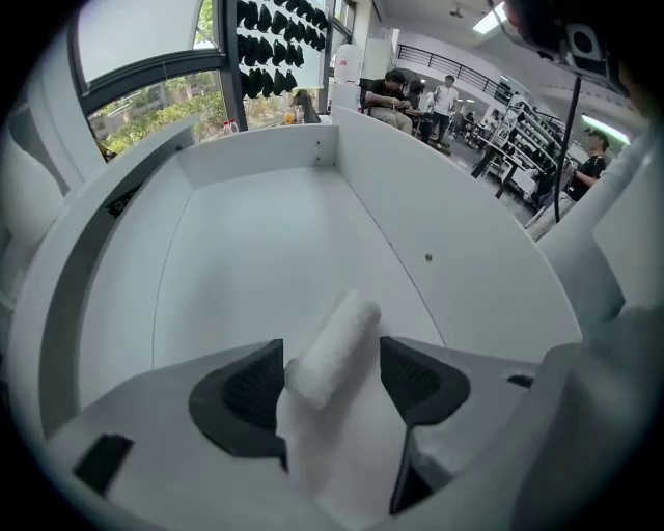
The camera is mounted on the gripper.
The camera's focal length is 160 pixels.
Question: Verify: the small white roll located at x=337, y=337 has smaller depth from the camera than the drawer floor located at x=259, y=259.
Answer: Yes

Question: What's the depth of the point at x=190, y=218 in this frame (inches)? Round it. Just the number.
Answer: 7

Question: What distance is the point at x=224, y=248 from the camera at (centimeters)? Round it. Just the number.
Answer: 16

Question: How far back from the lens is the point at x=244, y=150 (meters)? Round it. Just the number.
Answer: 0.21

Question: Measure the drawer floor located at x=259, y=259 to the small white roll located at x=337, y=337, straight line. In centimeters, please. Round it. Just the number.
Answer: 11

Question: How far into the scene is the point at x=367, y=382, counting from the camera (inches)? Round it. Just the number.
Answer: 4

